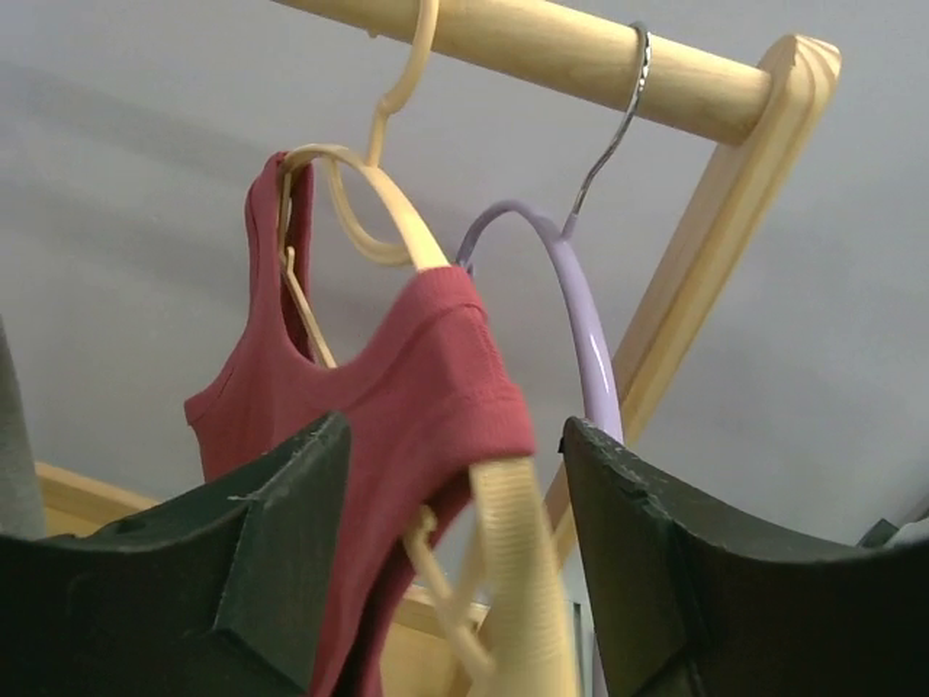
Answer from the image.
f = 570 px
The distance from the fingertips to the wooden rail seen at [581, 50] is 15 cm.
